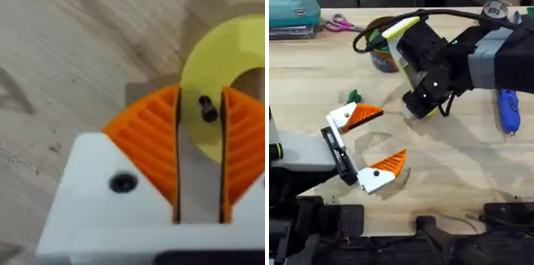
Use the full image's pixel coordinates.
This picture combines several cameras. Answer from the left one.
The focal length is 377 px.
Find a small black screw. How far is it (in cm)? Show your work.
Location: (206, 106)
Opposite edges: (205, 96), (211, 121)
Span in pixels = sqrt((211 - 205)**2 + (121 - 96)**2) = 26 px
True span ~ 1.3 cm
Distance = focal length * true span / span in pixels = 377 * 1.3 / 26 = 18.9 cm
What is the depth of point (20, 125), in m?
0.229
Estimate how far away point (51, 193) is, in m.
0.242
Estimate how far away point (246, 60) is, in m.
0.191
